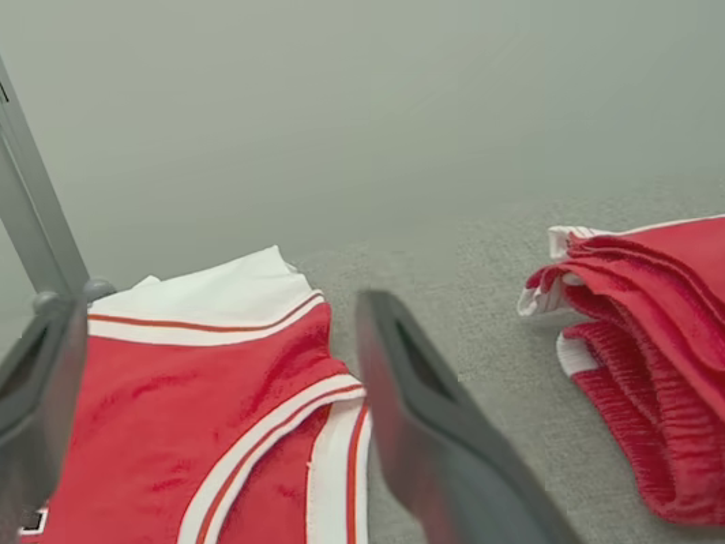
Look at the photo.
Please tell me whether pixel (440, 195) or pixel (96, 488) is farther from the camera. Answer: pixel (440, 195)
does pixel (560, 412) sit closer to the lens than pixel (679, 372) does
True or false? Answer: false
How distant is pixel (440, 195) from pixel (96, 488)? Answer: 56.2 centimeters
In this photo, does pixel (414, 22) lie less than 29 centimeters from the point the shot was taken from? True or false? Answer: false
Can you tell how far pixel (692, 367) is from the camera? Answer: 23.7 centimeters
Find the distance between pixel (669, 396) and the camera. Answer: 24.2 centimeters
